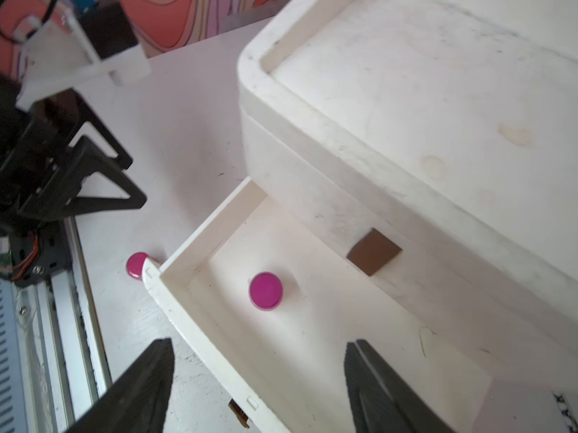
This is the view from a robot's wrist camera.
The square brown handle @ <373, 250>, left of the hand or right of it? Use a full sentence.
To reach the square brown handle @ <373, 250>, the hand has to go right.
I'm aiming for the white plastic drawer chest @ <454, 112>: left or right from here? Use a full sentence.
With respect to the fingers, the white plastic drawer chest @ <454, 112> is located on the right.
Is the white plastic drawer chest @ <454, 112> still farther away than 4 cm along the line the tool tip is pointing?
Yes.
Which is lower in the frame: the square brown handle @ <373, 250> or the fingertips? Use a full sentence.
The fingertips are lower in the frame.
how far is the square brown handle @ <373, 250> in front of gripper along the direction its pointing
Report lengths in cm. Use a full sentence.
Depth-wise, along the approach, the square brown handle @ <373, 250> lies in front of the fingers by 7.5 cm.
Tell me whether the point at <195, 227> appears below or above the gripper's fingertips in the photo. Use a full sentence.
The point at <195, 227> appears above the gripper's fingertips in the photo.
